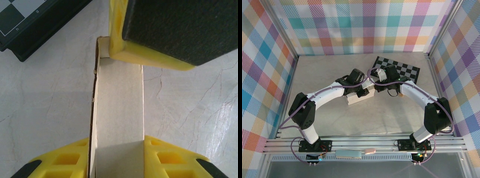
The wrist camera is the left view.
From the end effector fingertips to the box at 119,96 it is 0.033m.
To center on the dark slab at 29,22, the arm must translate left.
The scene depth at the dark slab at 29,22 is 0.214m.
